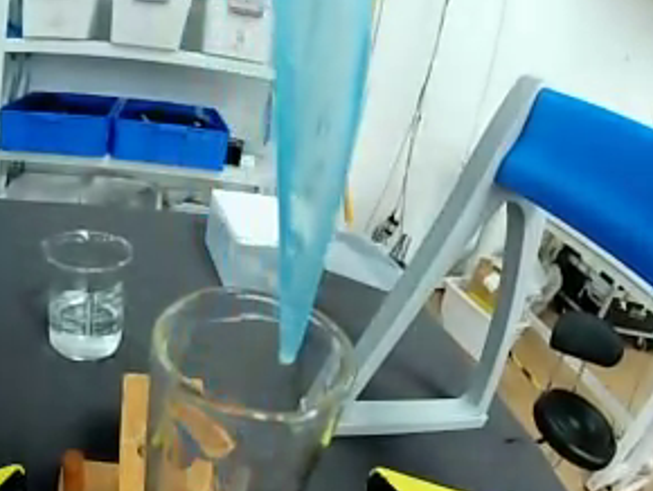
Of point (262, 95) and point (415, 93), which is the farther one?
point (415, 93)

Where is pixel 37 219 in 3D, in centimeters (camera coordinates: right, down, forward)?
(-34.7, -4.0, 50.1)

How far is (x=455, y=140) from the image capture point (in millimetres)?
2710

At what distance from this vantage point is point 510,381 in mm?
2044

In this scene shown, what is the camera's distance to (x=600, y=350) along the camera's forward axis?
1.305 m

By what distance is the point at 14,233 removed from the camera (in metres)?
0.455

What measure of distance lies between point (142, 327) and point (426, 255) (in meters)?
0.241

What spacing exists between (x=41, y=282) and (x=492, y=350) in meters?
0.403

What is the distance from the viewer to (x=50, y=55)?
1.764 meters

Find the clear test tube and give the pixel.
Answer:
(226, 480)

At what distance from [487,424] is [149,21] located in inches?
60.06

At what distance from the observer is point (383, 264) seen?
552 millimetres

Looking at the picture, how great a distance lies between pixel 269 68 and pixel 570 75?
2314mm

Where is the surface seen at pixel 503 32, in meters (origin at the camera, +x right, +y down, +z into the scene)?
(1.124, -1.270, 2.522)

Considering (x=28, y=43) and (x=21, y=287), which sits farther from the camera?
(x=28, y=43)

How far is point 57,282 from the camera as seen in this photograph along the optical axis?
0.284m

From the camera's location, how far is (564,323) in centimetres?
128.8

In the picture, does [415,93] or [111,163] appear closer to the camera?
[111,163]
